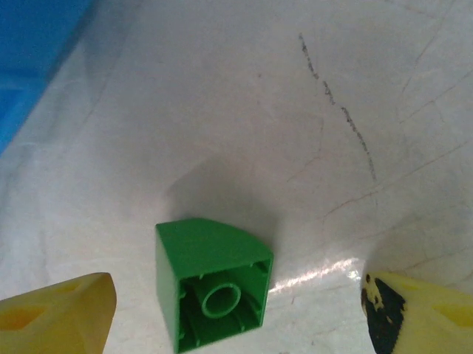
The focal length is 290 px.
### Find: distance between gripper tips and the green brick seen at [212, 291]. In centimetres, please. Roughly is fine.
approximately 1 cm

